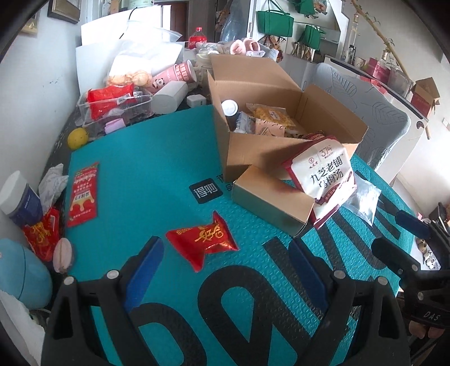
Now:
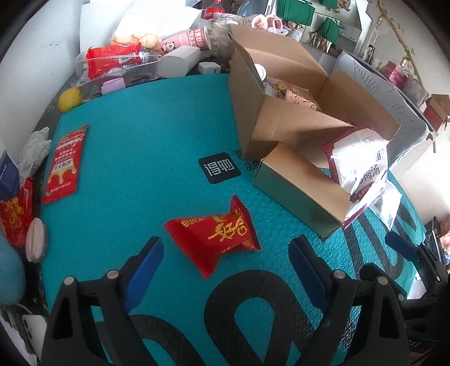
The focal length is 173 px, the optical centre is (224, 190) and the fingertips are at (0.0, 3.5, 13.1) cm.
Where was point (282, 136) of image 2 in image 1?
[251, 160]
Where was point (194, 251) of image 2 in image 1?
[187, 252]
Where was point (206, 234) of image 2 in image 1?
[193, 238]
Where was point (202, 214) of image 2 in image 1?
[191, 225]
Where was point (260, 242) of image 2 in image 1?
[237, 243]
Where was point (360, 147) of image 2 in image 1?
[318, 158]
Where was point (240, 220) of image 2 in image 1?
[217, 227]
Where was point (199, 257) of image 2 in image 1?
[191, 256]
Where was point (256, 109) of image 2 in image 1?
[226, 143]
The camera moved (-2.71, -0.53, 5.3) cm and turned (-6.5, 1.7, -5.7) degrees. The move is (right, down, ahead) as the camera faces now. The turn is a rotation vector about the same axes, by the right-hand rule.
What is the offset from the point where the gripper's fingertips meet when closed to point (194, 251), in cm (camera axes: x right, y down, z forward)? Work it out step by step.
Same point in image 1: (187, 252)
Lens distortion: small
Corrected for the turn = (187, 252) rotated by (6.5, -1.7, 5.7) degrees = (178, 227)
Parallax in y = 227 - 251 = -24 px
Pixels from centre = 227 - 190 = 37 px
Depth = (focal length · move down - pixels from centre · move ahead) / parallax = (173 · (-0.53) - 37 · 5.3) / (-24) = (-91.69 - 196.1) / (-24) = -287.79 / (-24) = 12.0 cm
Right of the camera ≈ -2.2 cm
Down from the camera ≈ 4.5 cm
From the fingertips = (right, down, depth) - fingertips = (-2.2, 4.5, 12.0) - (0.0, 3.5, 13.1) = (-2.2, 1.0, -1.1) cm
Between the fingers? maybe
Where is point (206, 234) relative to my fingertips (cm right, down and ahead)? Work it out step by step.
Same point in image 1: (193, 238)
Lens distortion: small
Corrected for the turn = (193, 238) rotated by (6.5, -1.7, 5.7) degrees = (185, 214)
Parallax in x = 185 - 206 = -21 px
Pixels from centre = 185 - 224 = -39 px
Depth = (focal length · move right - pixels from centre · move ahead) / parallax = (173 · (-2.71) - (-39) · 5.3) / (-21) = (-468.83 - (-206.7)) / (-21) = -262.13 / (-21) = 12.5 cm
Right of the camera ≈ -1.4 cm
Down from the camera ≈ 3.3 cm
From the fingertips = (right, down, depth) - fingertips = (-1.4, 3.3, 12.5) - (0.0, 3.5, 13.1) = (-1.4, -0.2, -0.6) cm
Between the fingers? yes
